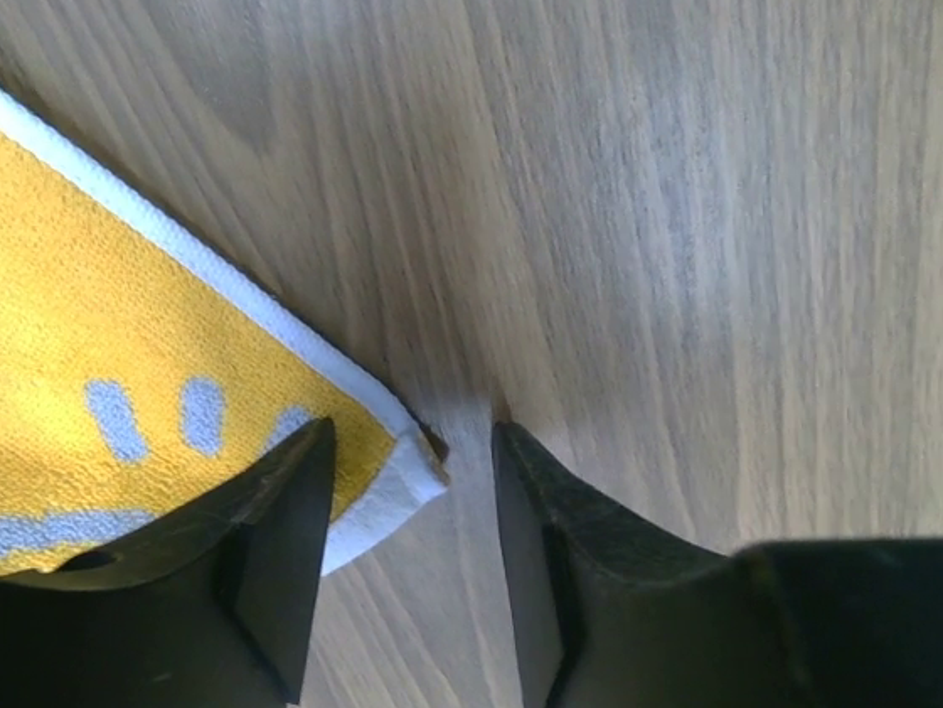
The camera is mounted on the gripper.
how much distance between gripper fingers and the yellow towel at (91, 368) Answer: 2.8 inches
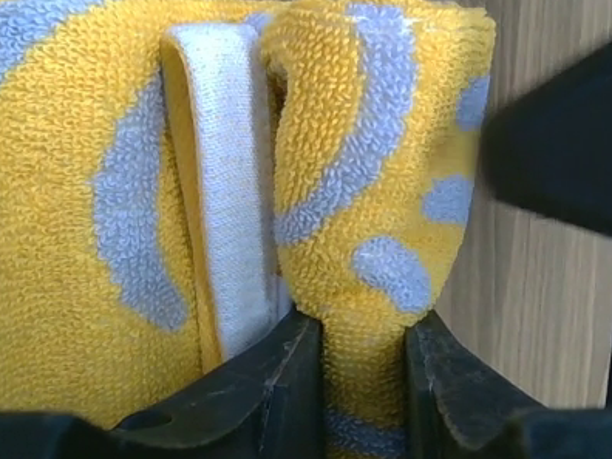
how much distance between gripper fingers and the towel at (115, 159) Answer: 2.6 inches
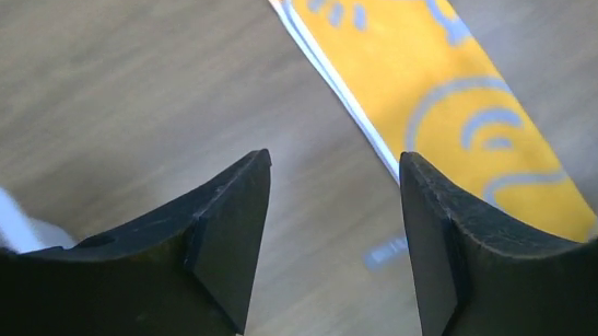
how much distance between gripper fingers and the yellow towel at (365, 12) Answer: 9.2 inches
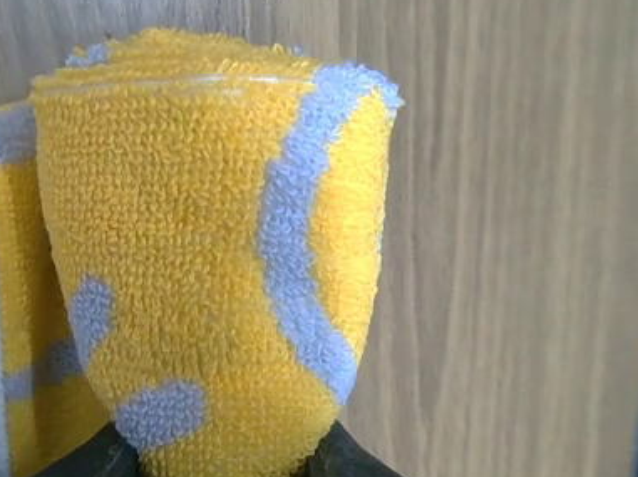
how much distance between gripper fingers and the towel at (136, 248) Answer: 2.5 inches
